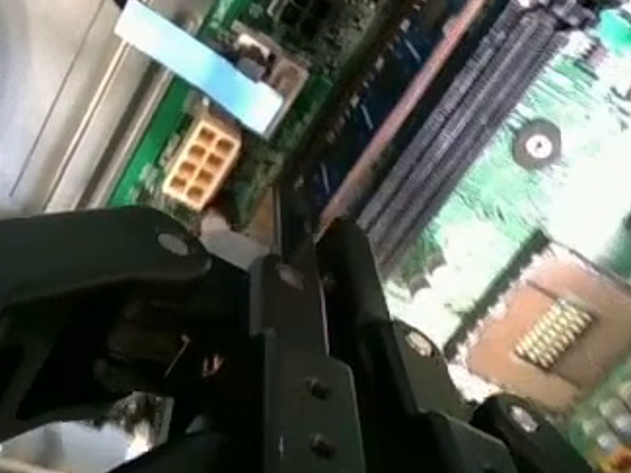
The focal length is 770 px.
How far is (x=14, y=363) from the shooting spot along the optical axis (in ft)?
0.284

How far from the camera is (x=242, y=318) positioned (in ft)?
0.358

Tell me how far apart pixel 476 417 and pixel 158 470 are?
0.055 metres

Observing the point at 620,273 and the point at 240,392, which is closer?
the point at 240,392

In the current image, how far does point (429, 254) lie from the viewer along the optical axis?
0.194 meters

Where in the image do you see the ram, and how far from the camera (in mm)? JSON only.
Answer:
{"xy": [425, 69], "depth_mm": 137}

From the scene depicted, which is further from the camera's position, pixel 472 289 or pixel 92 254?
pixel 472 289

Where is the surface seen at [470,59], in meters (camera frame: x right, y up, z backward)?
(0.033, 0.038, -0.167)

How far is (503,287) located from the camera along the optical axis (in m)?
0.200

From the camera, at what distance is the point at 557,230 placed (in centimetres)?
19.5

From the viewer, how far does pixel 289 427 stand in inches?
3.22

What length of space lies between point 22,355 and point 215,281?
0.034 meters

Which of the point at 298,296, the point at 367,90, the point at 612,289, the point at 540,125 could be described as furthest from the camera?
the point at 612,289

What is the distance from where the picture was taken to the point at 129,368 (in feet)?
0.348

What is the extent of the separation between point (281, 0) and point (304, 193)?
0.041m

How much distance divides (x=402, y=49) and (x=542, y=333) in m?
0.094

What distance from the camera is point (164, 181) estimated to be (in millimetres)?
167

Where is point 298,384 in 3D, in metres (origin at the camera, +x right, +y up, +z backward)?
(-0.002, -0.018, -0.091)
